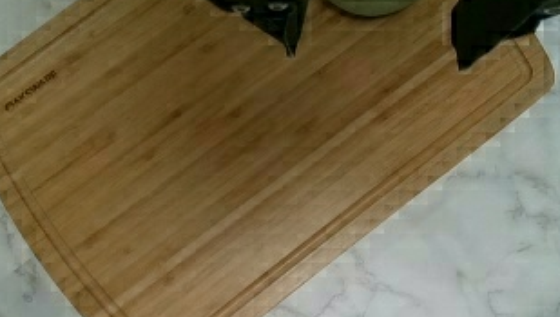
1. what depth is pixel (522, 153) at
Answer in inches. Roughly is fine.
Pixel (522, 153) is at a depth of 18 inches.
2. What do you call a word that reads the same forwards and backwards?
It is called a palindrome.
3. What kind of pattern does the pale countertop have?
It has a marble-like pattern of grey veins.
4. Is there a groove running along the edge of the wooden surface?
Yes, a groove runs along near its edge.
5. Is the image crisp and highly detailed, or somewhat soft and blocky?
The image is somewhat soft and blocky, with visible compression artifacts.
6. Distance between pixel (517, 252) and the cutting board at (240, 180) please
Answer in inches. Roughly is fine.
The distance separating pixel (517, 252) and the cutting board at (240, 180) is roughly 9 inches.
7. Quick one: depth of the cutting board at (240, 180)? Answer in inches. Roughly is fine.
The distance from the camera to the cutting board at (240, 180) is 17 inches.
